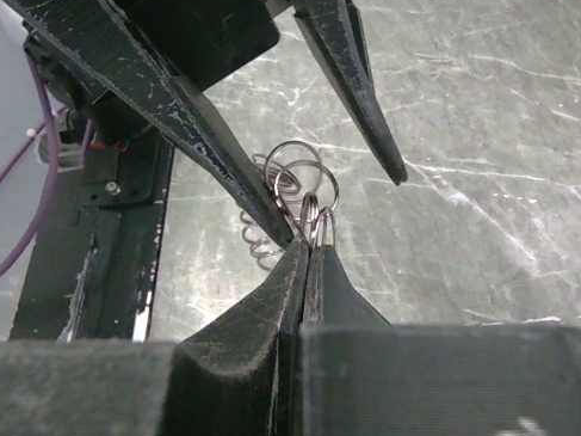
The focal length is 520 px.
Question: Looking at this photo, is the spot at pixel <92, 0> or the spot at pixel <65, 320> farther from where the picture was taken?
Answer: the spot at pixel <65, 320>

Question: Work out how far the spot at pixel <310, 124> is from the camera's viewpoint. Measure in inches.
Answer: around 19.9 inches

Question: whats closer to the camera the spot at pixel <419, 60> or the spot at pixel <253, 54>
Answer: the spot at pixel <253, 54>

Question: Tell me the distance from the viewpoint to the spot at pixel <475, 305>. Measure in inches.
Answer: around 15.2 inches

